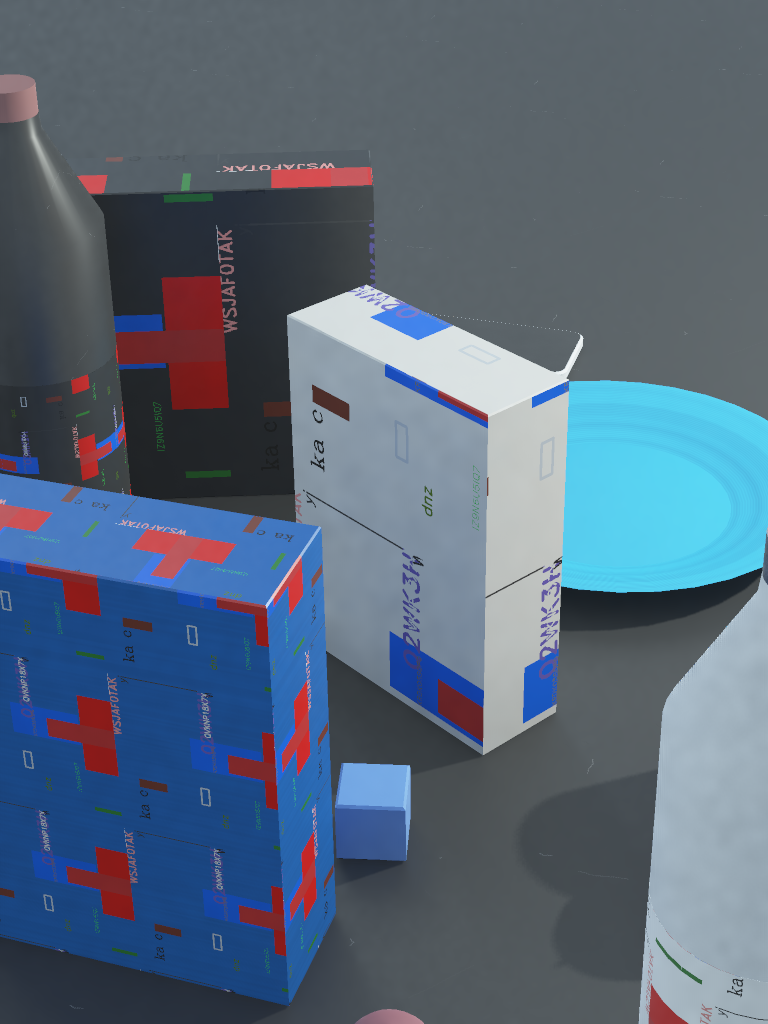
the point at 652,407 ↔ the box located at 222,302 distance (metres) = 0.317
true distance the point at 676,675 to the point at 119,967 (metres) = 0.362
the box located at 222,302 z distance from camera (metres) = 1.181
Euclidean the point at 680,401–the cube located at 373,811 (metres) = 0.484
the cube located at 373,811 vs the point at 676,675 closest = cube located at 373,811
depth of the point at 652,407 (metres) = 1.315
